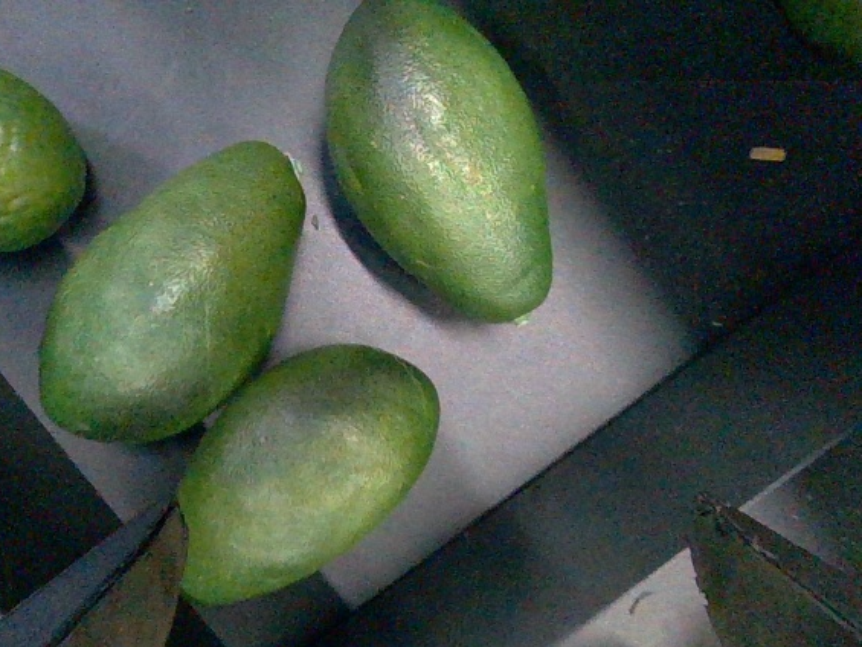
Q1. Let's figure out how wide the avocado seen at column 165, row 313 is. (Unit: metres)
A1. Approximately 0.05 m.

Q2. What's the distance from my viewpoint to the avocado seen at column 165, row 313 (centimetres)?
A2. The camera is 15 cm from the avocado seen at column 165, row 313.

